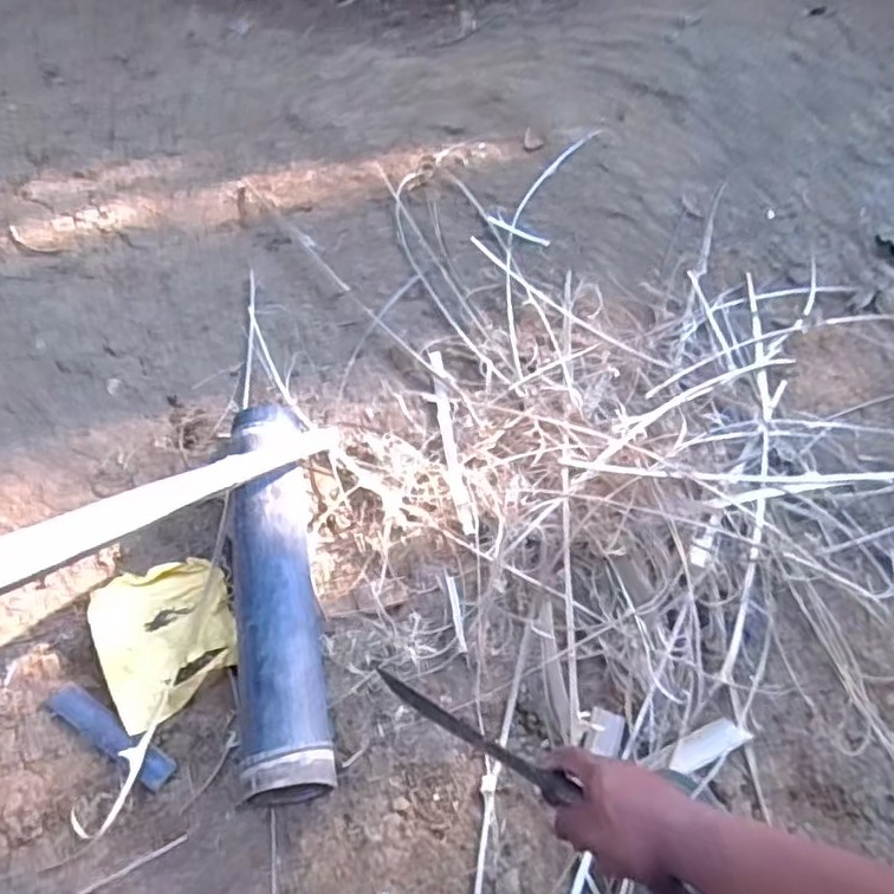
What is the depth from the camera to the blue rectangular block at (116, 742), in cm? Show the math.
Edges: (54, 692), (167, 782)
True span across the line of sight ≈ 15.7 cm
Span in the image = √((167 − 54)² + (782 − 692)²) = 144 px
Focal length ≈ 720 px
Depth = focal length × true span / span in the image = 720 × 15.7 / 144 = 78.5 cm
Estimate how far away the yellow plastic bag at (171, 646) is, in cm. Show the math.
Edges: (123, 574), (165, 720)
True span across the line of sight ≈ 18.0 cm
Span in the image = √((165 − 123)² + (720 − 574)²) = 152 px
Depth = focal length × true span / span in the image = 720 × 18.0 / 152 = 85.3 cm
